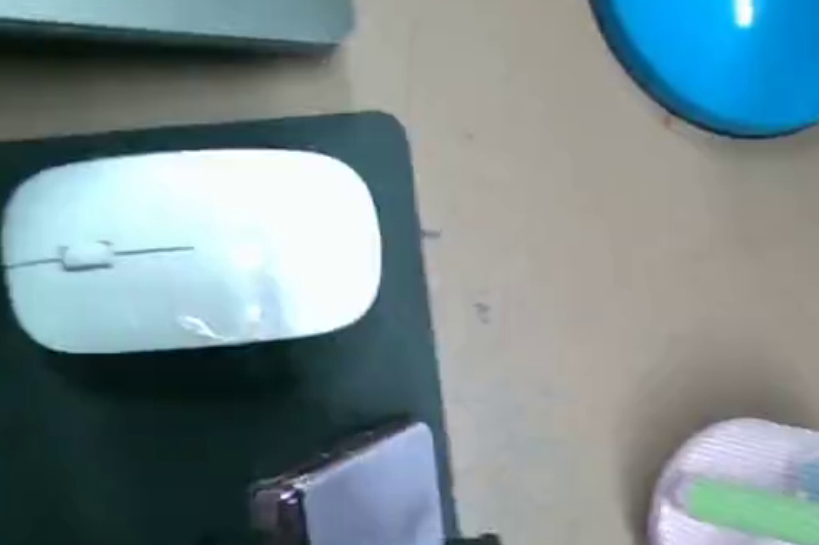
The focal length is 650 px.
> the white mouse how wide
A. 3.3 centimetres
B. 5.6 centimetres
B
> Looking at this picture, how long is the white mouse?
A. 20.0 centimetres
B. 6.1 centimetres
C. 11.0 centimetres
C
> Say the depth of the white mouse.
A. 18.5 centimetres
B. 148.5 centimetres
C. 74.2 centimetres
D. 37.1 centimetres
A
